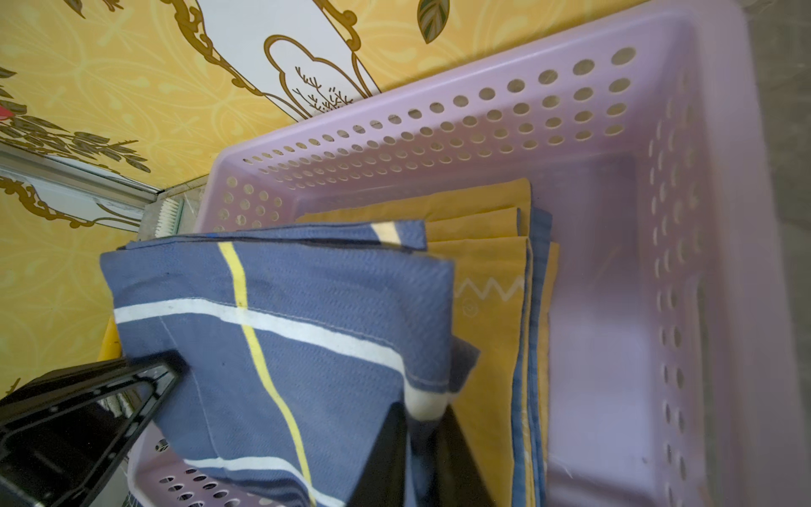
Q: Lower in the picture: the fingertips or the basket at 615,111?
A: the fingertips
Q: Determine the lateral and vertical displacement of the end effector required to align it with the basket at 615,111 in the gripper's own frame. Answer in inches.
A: 4.1 inches right and 3.3 inches up
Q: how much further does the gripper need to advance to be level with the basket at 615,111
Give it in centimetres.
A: 10.0 centimetres
